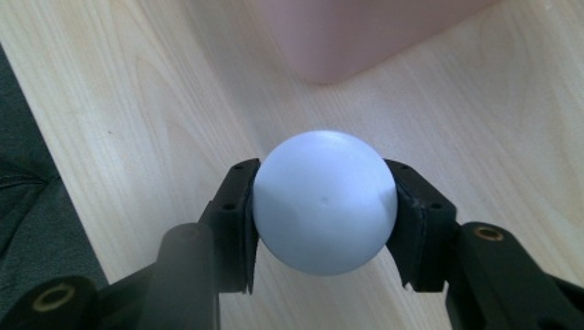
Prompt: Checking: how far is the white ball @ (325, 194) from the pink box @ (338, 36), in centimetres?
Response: 11.4 centimetres

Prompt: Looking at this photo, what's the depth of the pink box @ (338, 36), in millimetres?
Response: 163 millimetres

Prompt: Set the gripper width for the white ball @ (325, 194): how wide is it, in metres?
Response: 0.041 metres

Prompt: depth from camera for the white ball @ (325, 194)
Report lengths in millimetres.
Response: 82 millimetres

